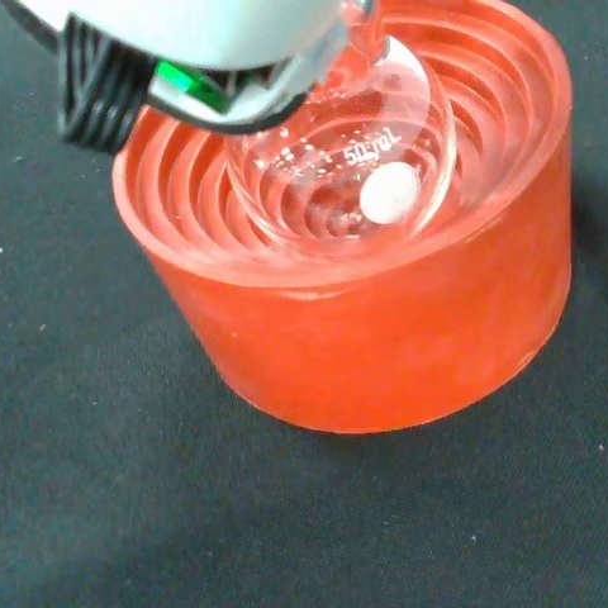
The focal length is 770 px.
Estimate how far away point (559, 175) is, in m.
0.145
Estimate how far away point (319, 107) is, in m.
0.146
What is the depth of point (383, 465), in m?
0.160
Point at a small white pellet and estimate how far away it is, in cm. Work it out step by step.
Position in the image: (389, 191)
Opposite edges: (360, 193), (419, 193)
Size in the image = 419 - 360 = 59 px
Actual size ≈ 1.1 cm
Distance from the camera = focal length × actual size / size in the image = 770 × 1.1 / 59 = 14.4 cm
